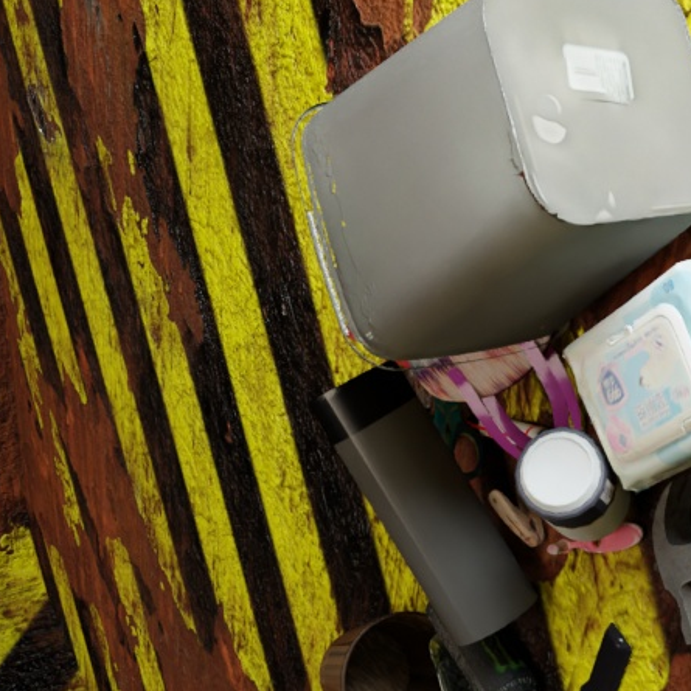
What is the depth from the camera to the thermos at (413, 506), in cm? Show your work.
Opposite edges: (352, 378), (500, 631)
Actual size parallel to the image plane ≈ 24.8 cm
Size in pixels = √((500 − 352)² + (631 − 378)²) = 293 px
Focal length ≈ 1420 px
Depth = focal length × actual size / size in pixels = 1420 × 24.8 / 293 = 120.2 cm
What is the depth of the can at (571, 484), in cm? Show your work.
Opposite edges: (541, 432), (601, 538)
Actual size parallel to the image plane ≈ 8.7 cm
Size in pixels = √((601 − 541)² + (538 − 432)²) = 122 px
Depth = focal length × actual size / size in pixels = 1420 × 8.7 / 122 = 101.3 cm
